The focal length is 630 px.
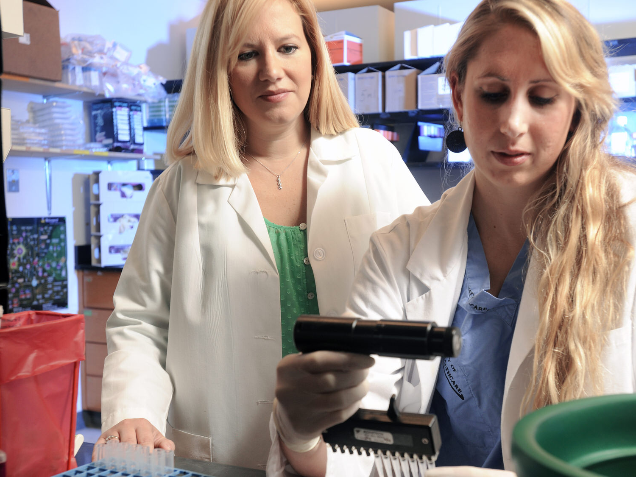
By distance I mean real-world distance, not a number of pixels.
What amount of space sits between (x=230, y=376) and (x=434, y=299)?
0.58 meters

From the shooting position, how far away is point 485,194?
1.33 metres

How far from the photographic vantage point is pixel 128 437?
1.23 metres

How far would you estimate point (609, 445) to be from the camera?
429 mm

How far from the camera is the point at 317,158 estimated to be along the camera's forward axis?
5.46 ft

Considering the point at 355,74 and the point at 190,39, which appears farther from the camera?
the point at 190,39

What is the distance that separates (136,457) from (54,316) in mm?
317

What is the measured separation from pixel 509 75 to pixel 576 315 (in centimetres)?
44

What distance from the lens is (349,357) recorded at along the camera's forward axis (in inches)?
31.5

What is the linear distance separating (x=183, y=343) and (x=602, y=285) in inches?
37.5

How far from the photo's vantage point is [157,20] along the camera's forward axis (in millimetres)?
5524

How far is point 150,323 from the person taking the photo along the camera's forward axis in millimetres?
1580

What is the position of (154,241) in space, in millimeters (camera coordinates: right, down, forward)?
(-409, 8, 1603)

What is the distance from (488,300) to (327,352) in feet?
1.74

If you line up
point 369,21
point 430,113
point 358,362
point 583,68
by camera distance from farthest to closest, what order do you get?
point 369,21
point 430,113
point 583,68
point 358,362

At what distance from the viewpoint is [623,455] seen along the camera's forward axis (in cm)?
43

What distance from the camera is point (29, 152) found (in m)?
4.01

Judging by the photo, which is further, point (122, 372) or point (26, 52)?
point (26, 52)

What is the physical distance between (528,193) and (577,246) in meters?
0.16

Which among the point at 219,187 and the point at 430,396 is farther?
the point at 219,187

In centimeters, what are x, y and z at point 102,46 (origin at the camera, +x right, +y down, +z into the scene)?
(-148, -133, 442)

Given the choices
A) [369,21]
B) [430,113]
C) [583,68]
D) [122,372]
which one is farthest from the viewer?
[369,21]

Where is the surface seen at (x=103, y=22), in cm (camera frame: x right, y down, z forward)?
(-164, -165, 491)
